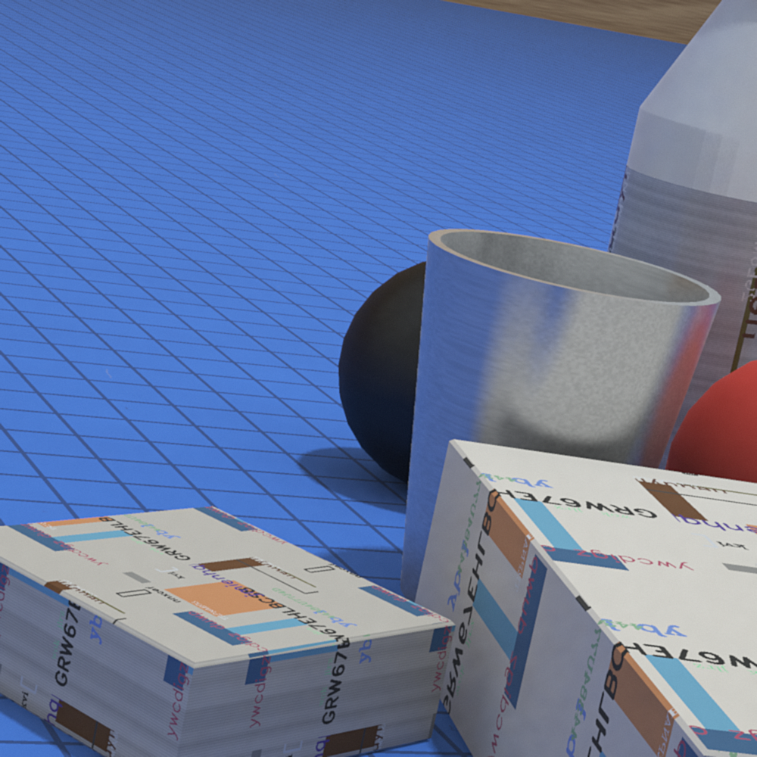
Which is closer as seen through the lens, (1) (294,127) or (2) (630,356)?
(2) (630,356)

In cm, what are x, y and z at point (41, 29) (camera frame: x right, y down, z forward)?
(-27.2, -28.1, 187.3)

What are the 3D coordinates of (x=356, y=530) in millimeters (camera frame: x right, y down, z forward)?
(-6, 43, 656)

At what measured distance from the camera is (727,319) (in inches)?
27.08

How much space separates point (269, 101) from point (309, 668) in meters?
1.258

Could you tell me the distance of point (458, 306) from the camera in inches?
22.56

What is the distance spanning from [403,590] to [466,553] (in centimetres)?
8.1

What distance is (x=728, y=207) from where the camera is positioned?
68.0 centimetres

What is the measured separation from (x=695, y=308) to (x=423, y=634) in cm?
12.5

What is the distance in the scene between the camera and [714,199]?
0.680m

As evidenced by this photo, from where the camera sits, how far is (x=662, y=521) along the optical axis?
0.520 meters

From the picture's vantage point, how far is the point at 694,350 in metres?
0.580

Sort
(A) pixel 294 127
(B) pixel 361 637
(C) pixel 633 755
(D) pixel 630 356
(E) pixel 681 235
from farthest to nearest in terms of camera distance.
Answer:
(A) pixel 294 127, (E) pixel 681 235, (D) pixel 630 356, (B) pixel 361 637, (C) pixel 633 755

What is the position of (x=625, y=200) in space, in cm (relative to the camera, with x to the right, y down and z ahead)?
(7.5, -5.4, 70.2)

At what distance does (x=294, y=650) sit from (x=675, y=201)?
0.266 m

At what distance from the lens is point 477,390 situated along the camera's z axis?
0.572 metres

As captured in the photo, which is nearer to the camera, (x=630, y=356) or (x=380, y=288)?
(x=630, y=356)

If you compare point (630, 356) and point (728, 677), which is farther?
point (630, 356)

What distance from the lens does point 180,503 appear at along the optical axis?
2.124 feet

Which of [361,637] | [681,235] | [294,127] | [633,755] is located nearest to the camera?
[633,755]

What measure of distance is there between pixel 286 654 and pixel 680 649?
0.266 feet

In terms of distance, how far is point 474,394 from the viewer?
57.3 cm

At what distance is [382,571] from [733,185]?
0.159 meters
